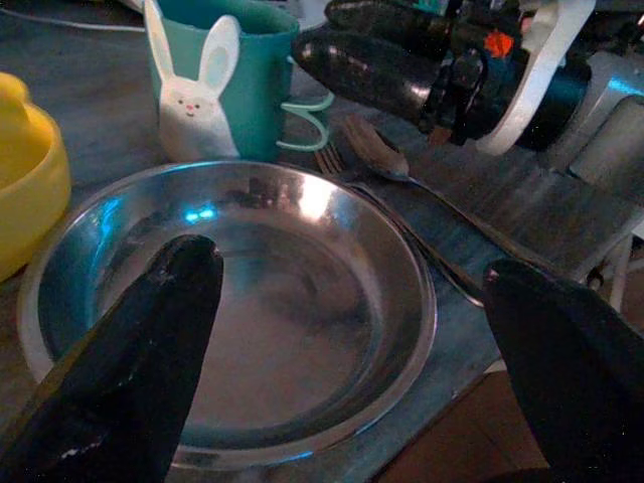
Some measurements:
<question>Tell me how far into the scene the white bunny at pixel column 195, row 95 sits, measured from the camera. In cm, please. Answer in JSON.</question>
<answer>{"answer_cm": 21.8}</answer>
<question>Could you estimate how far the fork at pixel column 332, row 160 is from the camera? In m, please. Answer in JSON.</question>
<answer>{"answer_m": 0.295}</answer>
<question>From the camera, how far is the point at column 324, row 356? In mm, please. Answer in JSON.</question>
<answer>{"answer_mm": 185}</answer>
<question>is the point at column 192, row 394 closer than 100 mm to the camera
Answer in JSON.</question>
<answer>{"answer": true}</answer>
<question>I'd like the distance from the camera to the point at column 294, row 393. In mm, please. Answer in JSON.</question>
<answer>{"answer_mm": 169}</answer>
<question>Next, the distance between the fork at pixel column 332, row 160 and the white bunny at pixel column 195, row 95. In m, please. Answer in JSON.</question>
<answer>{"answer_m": 0.109}</answer>
